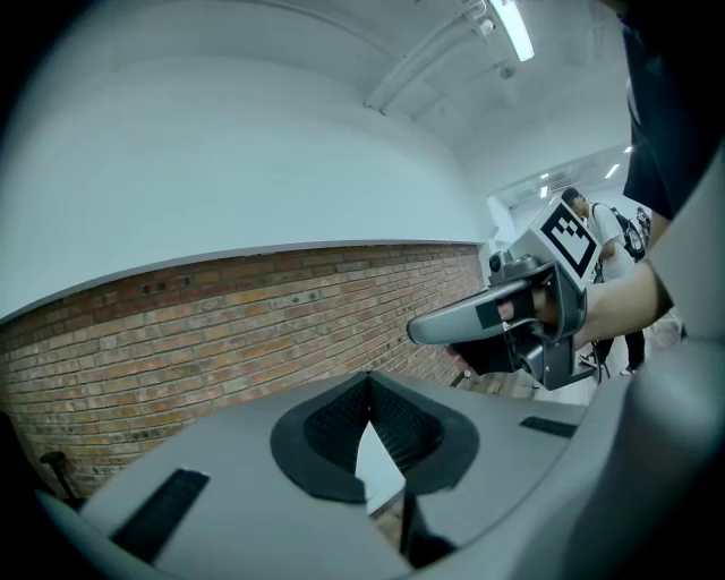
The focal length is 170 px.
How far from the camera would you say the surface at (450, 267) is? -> 64.8 in
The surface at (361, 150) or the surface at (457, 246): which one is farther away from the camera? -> The surface at (457, 246)
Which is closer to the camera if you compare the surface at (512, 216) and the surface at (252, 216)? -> The surface at (252, 216)
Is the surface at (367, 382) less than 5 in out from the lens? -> Yes
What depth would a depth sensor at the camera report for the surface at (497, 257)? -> 6.0 in
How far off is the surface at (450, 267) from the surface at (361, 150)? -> 52.4 in
